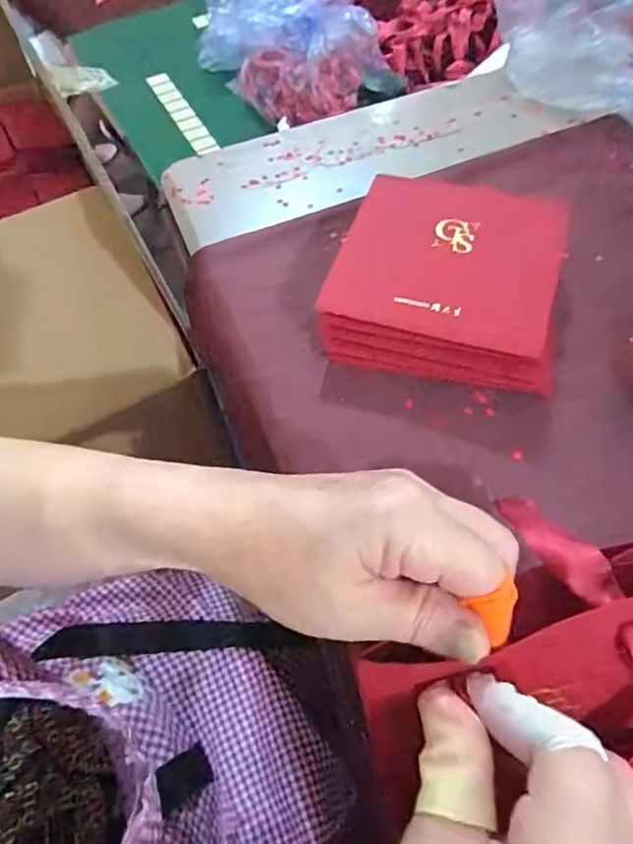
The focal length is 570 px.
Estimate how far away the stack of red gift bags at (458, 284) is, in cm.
38.9
